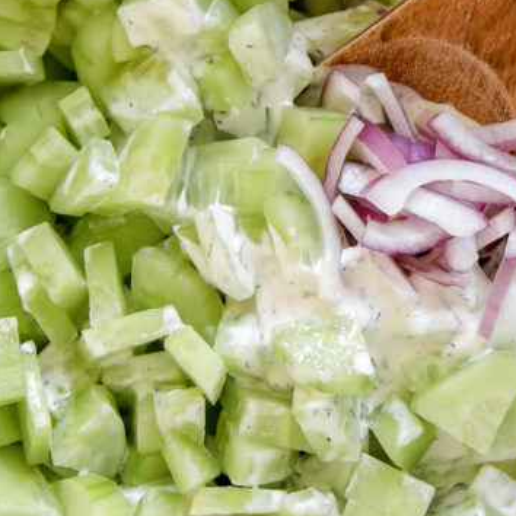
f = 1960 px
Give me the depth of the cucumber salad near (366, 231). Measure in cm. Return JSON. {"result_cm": 46.4}
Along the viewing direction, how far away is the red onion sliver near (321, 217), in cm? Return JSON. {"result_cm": 46.2}
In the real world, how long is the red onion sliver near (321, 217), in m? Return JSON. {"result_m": 0.038}
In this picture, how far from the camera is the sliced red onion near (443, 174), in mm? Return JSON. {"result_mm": 466}
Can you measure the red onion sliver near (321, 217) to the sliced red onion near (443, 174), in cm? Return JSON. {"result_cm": 3.1}
